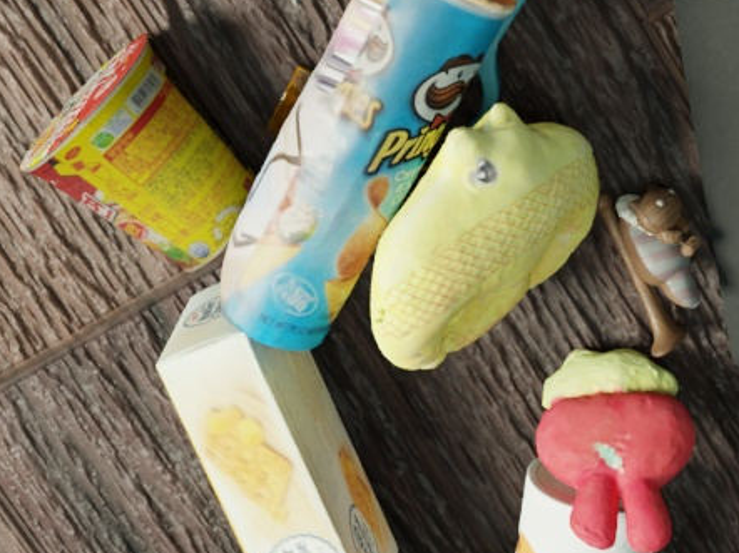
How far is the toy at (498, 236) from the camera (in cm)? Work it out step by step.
Opposite edges: (557, 123), (394, 367)
Physical size ≈ 16.2 cm
Apparent size = √((557 − 394)² + (367 − 123)²) = 293 px
Focal length ≈ 1530 px
Distance = focal length × physical size / apparent size = 1530 × 16.2 / 293 = 84.6 cm
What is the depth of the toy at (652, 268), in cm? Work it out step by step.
Opposite edges: (606, 195), (664, 357)
Physical size ≈ 10.2 cm
Apparent size = √((664 − 606)² + (357 − 195)²) = 172 px
Distance = focal length × physical size / apparent size = 1530 × 10.2 / 172 = 90.7 cm
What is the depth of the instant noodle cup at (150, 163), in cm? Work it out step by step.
Opposite edges: (73, 95), (231, 231)
Physical size ≈ 11.9 cm
Apparent size = √((231 − 73)² + (231 − 95)²) = 208 px
Distance = focal length × physical size / apparent size = 1530 × 11.9 / 208 = 87.5 cm
